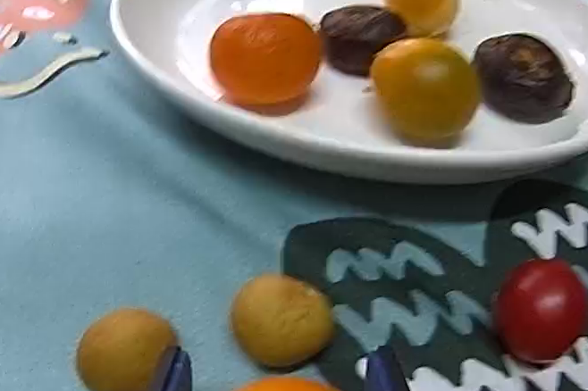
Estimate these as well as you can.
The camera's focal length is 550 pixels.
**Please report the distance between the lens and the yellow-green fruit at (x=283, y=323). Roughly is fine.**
14 centimetres.

